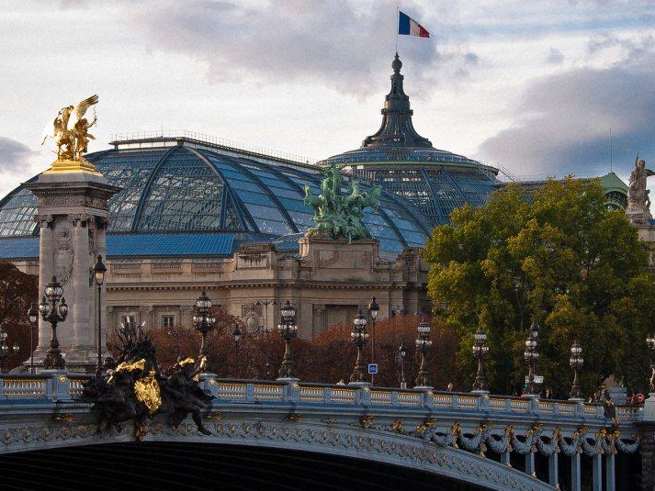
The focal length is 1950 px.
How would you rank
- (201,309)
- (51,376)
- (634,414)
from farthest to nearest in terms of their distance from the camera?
(634,414), (201,309), (51,376)

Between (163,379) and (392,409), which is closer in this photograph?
(163,379)

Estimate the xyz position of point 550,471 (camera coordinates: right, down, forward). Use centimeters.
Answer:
(678, 686, 5905)

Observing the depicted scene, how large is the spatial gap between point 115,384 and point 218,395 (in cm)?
411

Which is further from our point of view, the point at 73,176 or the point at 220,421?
the point at 73,176

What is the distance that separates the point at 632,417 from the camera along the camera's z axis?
6515cm

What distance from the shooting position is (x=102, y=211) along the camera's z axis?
7386 centimetres

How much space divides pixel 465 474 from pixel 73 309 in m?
23.2

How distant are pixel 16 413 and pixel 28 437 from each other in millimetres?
1003

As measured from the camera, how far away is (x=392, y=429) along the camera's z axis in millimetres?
51594

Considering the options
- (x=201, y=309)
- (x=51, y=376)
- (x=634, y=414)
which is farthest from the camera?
(x=634, y=414)

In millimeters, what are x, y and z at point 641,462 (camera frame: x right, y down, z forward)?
(10549, 7280, 65245)

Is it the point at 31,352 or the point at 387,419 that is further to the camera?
the point at 31,352

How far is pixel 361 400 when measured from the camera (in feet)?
165

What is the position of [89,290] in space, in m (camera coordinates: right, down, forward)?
(-9.12, 1.73, 75.08)

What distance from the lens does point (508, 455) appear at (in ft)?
186

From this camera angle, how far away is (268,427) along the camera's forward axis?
46.5 m

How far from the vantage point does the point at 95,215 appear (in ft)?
241

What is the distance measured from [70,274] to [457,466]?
2338 cm

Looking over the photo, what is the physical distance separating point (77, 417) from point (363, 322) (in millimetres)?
17380

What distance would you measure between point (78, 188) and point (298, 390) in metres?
27.1

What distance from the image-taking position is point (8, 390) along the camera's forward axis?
38.7 m

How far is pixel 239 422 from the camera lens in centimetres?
4541
